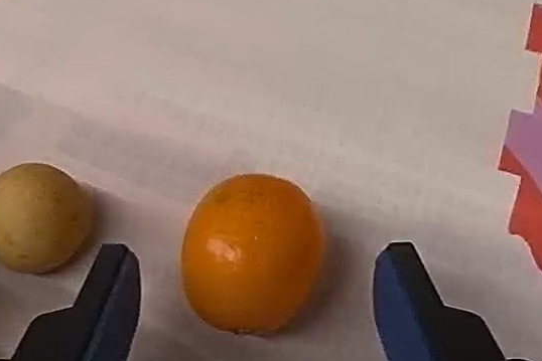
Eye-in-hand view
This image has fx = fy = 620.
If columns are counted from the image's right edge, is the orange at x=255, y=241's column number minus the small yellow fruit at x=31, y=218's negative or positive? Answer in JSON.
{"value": "negative"}

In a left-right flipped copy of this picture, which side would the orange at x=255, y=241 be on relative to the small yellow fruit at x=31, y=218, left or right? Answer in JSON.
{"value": "left"}

